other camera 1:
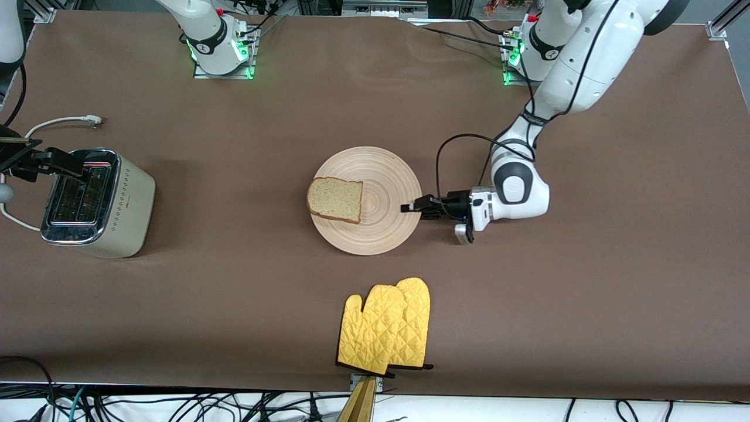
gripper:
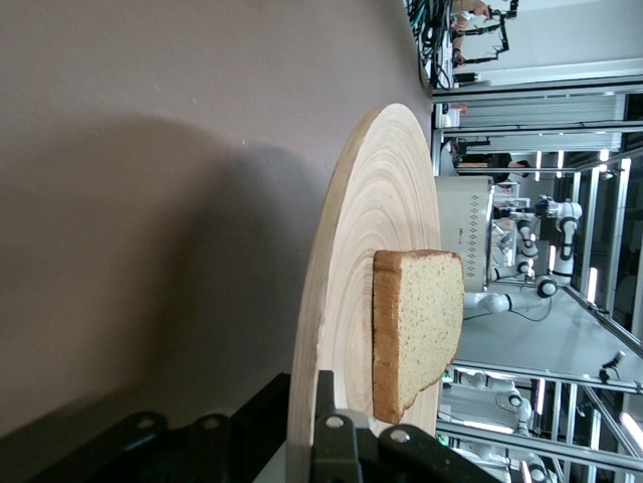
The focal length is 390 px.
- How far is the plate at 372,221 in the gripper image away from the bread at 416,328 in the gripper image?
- I get 7.5 centimeters.
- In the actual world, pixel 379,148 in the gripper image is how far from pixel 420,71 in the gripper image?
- My estimate is 90.6 centimeters.
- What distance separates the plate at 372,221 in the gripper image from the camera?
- It's roughly 22.0 centimeters from the lens.
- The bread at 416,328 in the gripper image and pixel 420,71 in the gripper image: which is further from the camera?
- Probably pixel 420,71 in the gripper image.
